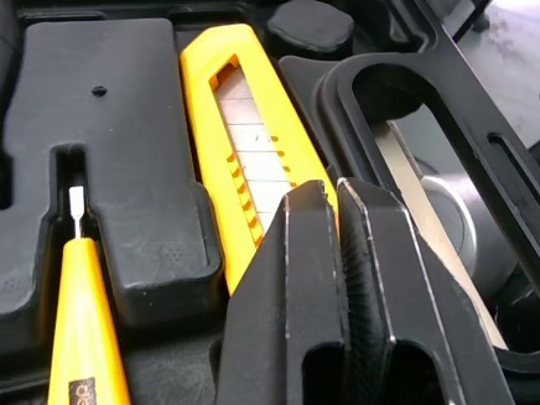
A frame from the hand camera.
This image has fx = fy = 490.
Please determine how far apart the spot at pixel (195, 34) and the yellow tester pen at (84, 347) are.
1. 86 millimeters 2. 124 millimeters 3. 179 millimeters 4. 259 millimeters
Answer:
2.
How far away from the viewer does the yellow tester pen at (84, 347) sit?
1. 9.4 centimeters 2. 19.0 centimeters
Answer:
1.
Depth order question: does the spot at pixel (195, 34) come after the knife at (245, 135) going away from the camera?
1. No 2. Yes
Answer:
2.
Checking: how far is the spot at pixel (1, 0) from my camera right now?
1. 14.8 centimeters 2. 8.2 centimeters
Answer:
1.
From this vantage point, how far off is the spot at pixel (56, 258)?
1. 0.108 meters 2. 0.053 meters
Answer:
1.
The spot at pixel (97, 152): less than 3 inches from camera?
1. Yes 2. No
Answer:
2.
